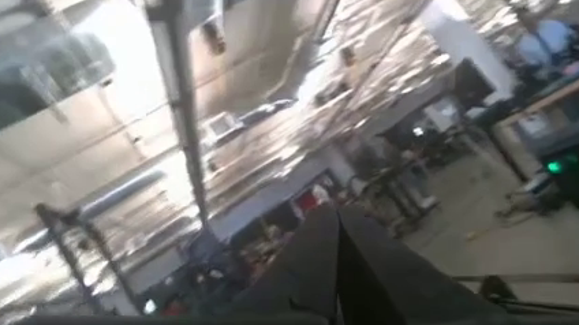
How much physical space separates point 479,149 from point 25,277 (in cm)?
457.2

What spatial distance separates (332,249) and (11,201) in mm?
4647

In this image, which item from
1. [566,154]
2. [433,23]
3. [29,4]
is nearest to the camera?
[29,4]

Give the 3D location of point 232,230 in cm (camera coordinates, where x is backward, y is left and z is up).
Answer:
(-478.7, 60.6, -72.6)

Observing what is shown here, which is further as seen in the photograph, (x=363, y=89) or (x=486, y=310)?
(x=363, y=89)

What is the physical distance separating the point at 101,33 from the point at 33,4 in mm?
449

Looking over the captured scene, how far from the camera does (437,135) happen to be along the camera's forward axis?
16.041ft

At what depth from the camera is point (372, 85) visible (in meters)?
5.161

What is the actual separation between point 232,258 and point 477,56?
326.1 cm

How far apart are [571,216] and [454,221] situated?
1.445 meters

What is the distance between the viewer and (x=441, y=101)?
4925mm

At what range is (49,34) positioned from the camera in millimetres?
2568

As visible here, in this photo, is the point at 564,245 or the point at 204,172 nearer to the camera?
the point at 564,245

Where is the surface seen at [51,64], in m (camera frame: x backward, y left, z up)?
(-2.725, 1.464, 0.601)

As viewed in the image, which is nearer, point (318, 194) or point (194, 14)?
point (194, 14)

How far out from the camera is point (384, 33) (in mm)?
4973

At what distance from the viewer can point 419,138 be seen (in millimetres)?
4959

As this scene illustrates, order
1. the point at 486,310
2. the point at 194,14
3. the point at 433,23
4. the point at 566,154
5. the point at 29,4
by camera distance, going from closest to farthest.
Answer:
the point at 486,310 → the point at 29,4 → the point at 194,14 → the point at 566,154 → the point at 433,23

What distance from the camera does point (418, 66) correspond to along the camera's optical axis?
5035 millimetres

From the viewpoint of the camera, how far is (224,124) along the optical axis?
16.533 feet

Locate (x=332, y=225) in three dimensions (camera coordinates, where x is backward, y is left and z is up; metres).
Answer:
(-0.087, -0.009, -0.012)

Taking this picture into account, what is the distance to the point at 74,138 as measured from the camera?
374.5 centimetres

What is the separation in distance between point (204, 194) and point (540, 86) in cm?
346.7
